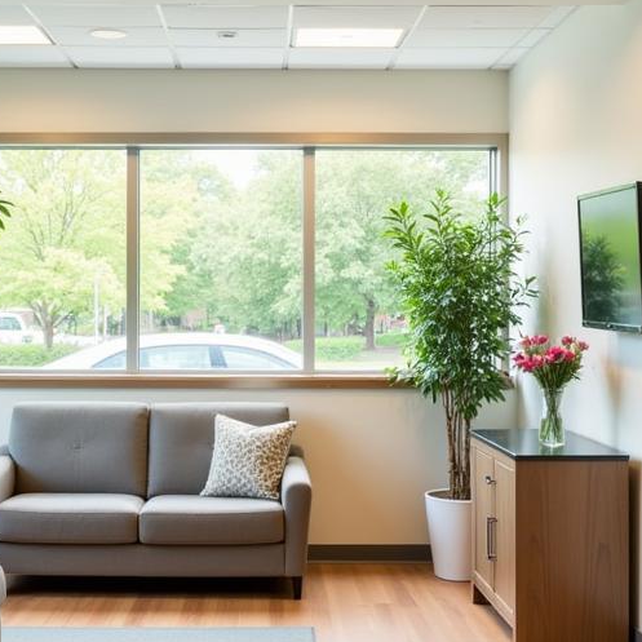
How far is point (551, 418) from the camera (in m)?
4.430
